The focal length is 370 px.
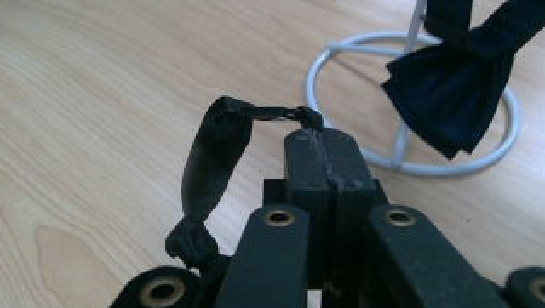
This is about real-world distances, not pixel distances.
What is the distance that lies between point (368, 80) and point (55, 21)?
26.0 centimetres

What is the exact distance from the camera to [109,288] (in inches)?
6.59

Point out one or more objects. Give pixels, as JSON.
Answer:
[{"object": "dark bow tie", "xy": [212, 167]}]

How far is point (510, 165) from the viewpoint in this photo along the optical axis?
0.204 meters

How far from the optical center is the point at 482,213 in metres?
0.185

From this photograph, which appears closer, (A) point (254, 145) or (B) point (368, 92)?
(A) point (254, 145)

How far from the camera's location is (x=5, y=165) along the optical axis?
212 mm

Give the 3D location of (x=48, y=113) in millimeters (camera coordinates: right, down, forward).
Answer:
(-142, -26, 239)

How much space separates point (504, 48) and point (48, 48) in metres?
0.300

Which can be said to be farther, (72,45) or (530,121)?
(72,45)

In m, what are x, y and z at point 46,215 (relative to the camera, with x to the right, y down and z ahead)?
(-0.114, 0.031, 0.192)

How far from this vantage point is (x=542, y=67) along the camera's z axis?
260 mm

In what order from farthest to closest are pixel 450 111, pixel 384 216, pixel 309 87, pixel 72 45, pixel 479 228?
pixel 72 45, pixel 309 87, pixel 479 228, pixel 450 111, pixel 384 216

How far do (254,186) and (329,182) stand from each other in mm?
119

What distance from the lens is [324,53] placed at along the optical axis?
266 mm

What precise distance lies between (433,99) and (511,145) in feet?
0.287

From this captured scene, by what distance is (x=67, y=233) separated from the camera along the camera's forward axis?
0.605ft

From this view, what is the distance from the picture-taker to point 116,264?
17.4cm
